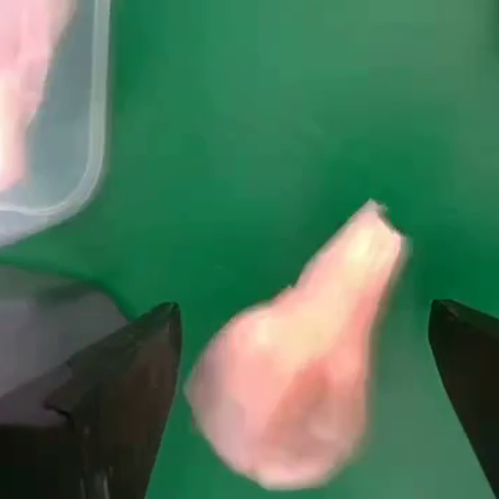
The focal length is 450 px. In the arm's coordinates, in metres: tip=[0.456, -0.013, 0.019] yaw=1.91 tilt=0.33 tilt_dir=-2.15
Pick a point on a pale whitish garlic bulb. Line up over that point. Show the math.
Pale whitish garlic bulb: pixel (293, 361)
Going straight down, the gripper lands at: (299, 326)
Gap right in the image ~ 0.001 m
Gap up in the image ~ -0.004 m
Image right, in the arm's axes = (cos(yaw), sin(yaw)) = (cos(1.91), sin(1.91)) = (-0.333, 0.943)
Image up, in the arm's axes = (-sin(yaw), cos(yaw)) = (-0.943, -0.333)
Move = gap right * image right + gap up * image up = 0.001 * (-0.333, 0.943) + (-0.004) * (-0.943, -0.333) = (0.003, 0.002) m
New position = tip + move = (0.456, -0.013) + (0.003, 0.002) = (0.459, -0.011) m
Distance to move = sqrt(0.003**2 + 0.002**2) = 0.004 m
Lined up already (within 0.02 m)? 0.004 < 0.02, so yes
